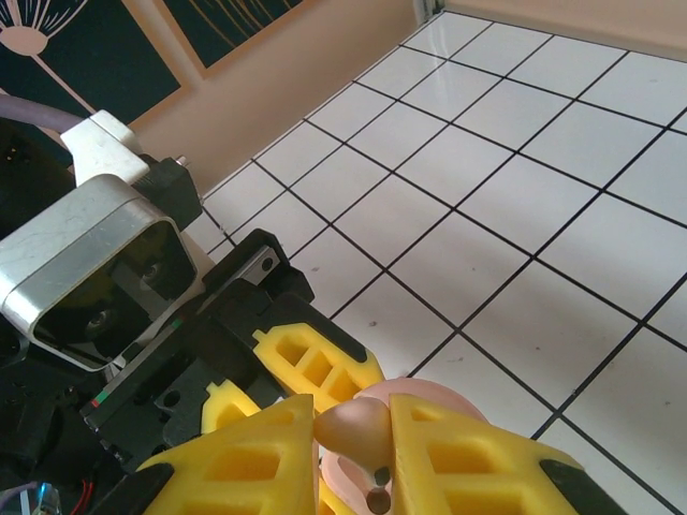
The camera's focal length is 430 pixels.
the tile at 462,263 breadth	9.3 cm.
distance from camera to the tile at 462,263	41.2 cm.
